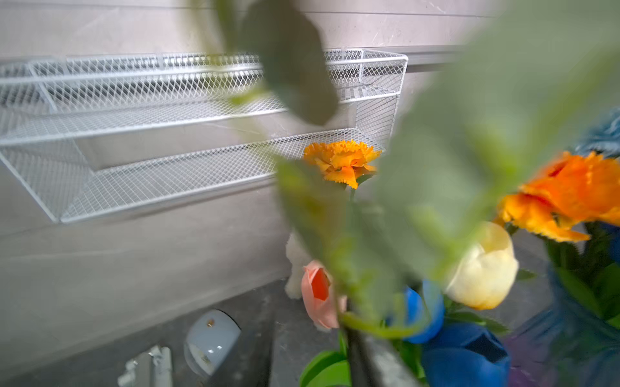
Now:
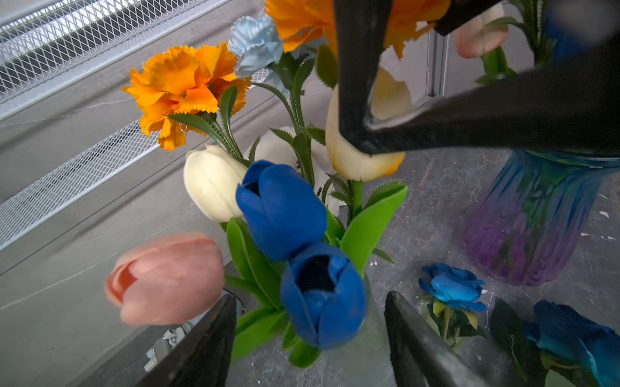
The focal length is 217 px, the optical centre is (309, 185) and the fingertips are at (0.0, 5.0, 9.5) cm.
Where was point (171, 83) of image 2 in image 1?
[337, 161]
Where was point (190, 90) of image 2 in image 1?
[343, 167]
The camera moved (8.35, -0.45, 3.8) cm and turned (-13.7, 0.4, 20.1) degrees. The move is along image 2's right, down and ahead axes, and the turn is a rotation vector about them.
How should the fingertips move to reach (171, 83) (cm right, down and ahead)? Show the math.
In image 1: (337, 161)
Lens distortion: small
With the camera's turn undone = (337, 161) rotated by (13.7, -0.4, -20.1) degrees = (317, 98)
Disparity in x = 317 − 171 = 146 px
Pixels from centre = 317 − 309 = 8 px
Depth = (focal length × move right − pixels from centre × move ahead) ÷ disparity = (217 × 8.35 − 8 × 3.8) ÷ 146 = (1811.95 − 30.4) ÷ 146 = 1781.55 ÷ 146 = 12.2 cm
Right of the camera ≈ -7.8 cm
Down from the camera ≈ -5.4 cm
From the fingertips = (right, down, depth) − fingertips = (-7.8, -5.4, 12.2) − (0.0, 5.0, 9.5) = (-7.8, -10.4, 2.7) cm
Would the fingertips close on that exact spot? no
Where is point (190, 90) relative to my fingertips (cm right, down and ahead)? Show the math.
In image 1: (343, 167)
Lens distortion: small
With the camera's turn undone = (343, 167) rotated by (13.7, -0.4, -20.1) degrees = (325, 103)
Disparity in x = 325 − 190 = 135 px
Pixels from centre = 325 − 309 = 16 px
Depth = (focal length × move right − pixels from centre × move ahead) ÷ disparity = (217 × 8.35 − 16 × 3.8) ÷ 135 = (1811.95 − 60.8) ÷ 135 = 1751.15 ÷ 135 = 13.0 cm
Right of the camera ≈ -7.2 cm
Down from the camera ≈ -5.3 cm
From the fingertips = (right, down, depth) − fingertips = (-7.2, -5.3, 13.0) − (0.0, 5.0, 9.5) = (-7.2, -10.3, 3.5) cm
Would the fingertips close on that exact spot? no
